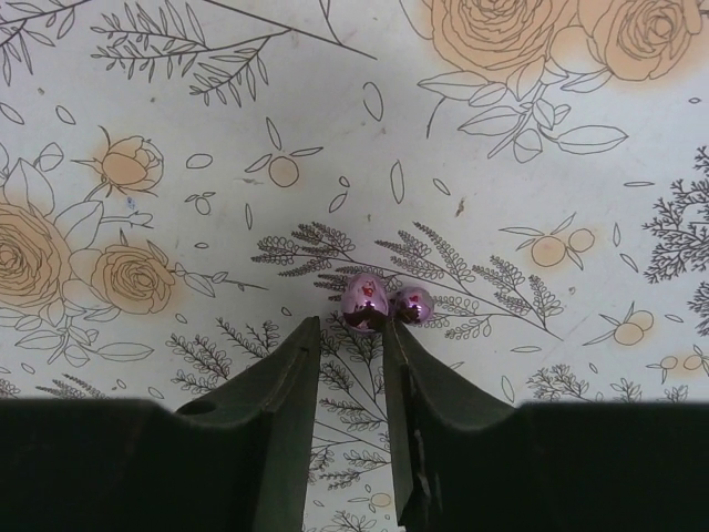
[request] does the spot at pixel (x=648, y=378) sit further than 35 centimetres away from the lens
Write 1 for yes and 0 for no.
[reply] 0
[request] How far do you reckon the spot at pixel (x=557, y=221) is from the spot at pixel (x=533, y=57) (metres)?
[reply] roughly 0.05 metres
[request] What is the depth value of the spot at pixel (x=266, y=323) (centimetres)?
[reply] roughly 15 centimetres
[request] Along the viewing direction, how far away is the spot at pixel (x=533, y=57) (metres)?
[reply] roughly 0.12 metres
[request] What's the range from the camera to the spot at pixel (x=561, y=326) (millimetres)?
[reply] roughly 156 millimetres
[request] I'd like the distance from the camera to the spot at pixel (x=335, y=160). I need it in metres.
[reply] roughly 0.13 metres
